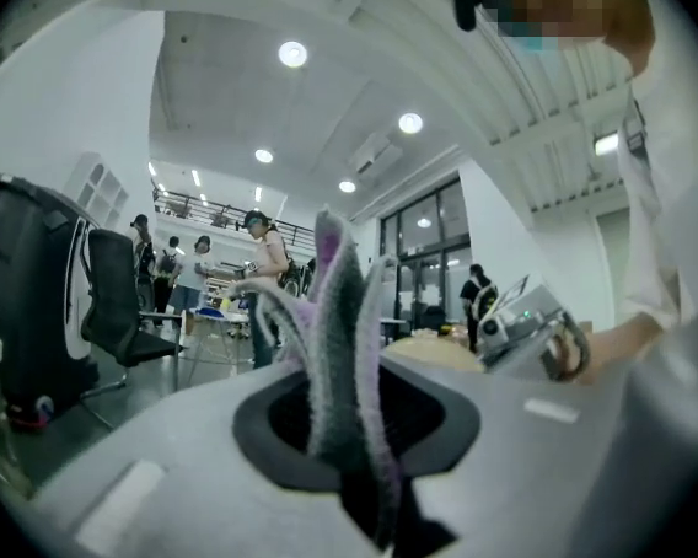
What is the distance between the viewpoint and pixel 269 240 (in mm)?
1395

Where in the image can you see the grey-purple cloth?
[341, 318]

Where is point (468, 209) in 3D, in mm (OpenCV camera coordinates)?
(2655, -1489, 3512)

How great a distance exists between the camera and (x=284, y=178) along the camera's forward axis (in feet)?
19.272

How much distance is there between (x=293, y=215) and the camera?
644.6cm

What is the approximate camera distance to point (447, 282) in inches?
168.92

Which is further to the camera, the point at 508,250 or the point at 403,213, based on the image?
the point at 403,213

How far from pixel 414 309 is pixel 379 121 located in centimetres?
520.5

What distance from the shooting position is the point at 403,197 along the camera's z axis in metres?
5.298

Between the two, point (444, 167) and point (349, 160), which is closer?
point (444, 167)

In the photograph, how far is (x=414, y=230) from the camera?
212.90 inches

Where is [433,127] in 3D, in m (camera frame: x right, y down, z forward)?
(2.164, -3.802, 3.578)

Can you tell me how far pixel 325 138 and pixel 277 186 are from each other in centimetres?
253.4

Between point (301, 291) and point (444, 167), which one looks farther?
point (444, 167)

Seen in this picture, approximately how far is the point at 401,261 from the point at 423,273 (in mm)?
908

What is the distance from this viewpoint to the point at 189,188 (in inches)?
222.51

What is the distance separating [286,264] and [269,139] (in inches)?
217.22

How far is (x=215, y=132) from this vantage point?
12.883 ft
